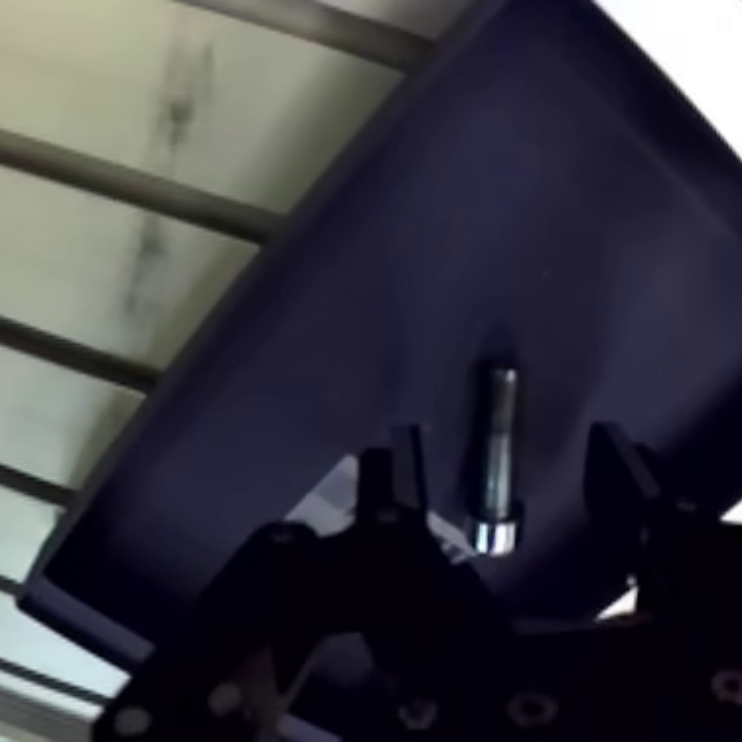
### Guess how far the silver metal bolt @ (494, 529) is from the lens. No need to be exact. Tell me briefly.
Maybe 19 cm.

